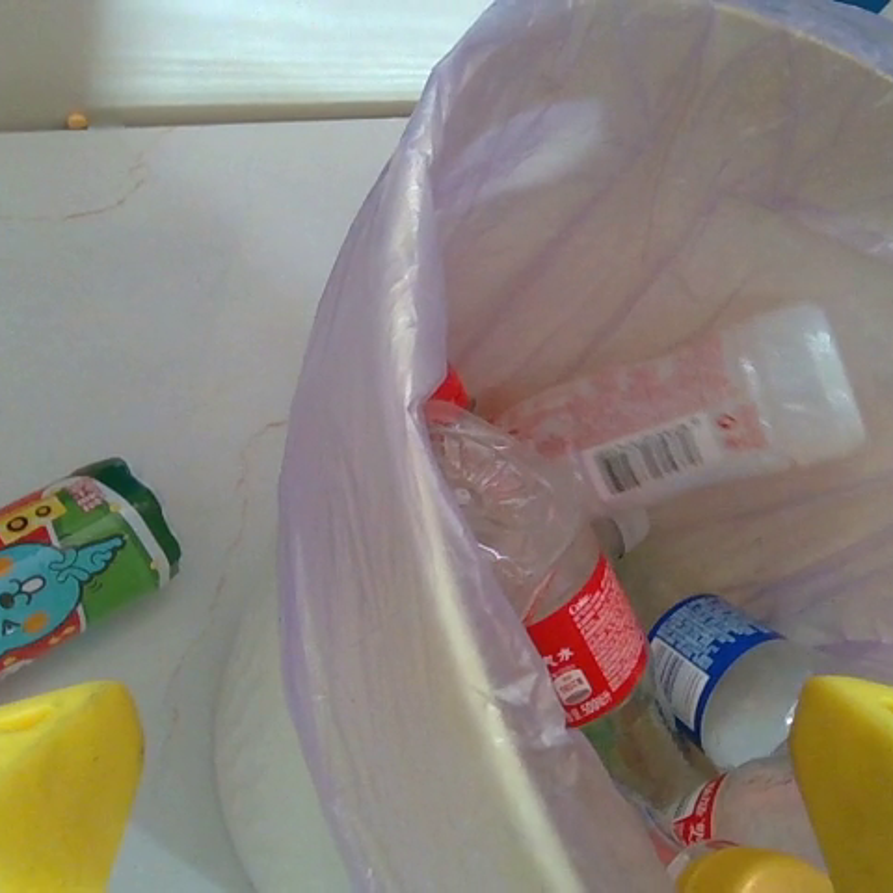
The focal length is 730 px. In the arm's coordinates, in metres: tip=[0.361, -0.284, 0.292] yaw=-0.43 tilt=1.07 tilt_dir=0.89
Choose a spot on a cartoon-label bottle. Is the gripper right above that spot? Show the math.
Cartoon-label bottle: pixel (6, 596)
Going straight down, the gripper lands at: (465, 717)
Offset right in the image ≈ -0.089 m
Offset up in the image ≈ 0.078 m
Image right, in the arm's axes = (cos(yaw), sin(yaw)) = (cos(-0.43), sin(-0.43)) = (0.909, -0.417)
Image up, in the arm's axes = (-sin(yaw), cos(yaw)) = (0.417, 0.909)
Move = offset right × image right + offset up × image up = -0.089 × (0.909, -0.417) + 0.078 × (0.417, 0.909) = (-0.048, 0.108) m
New position = tip + move = (0.361, -0.284) + (-0.048, 0.108) = (0.313, -0.176) m
Length of the move = √((-0.048)² + 0.108²) = 0.118 m
Lined up (within 0.02 m)? 0.118 ≥ 0.02, so no
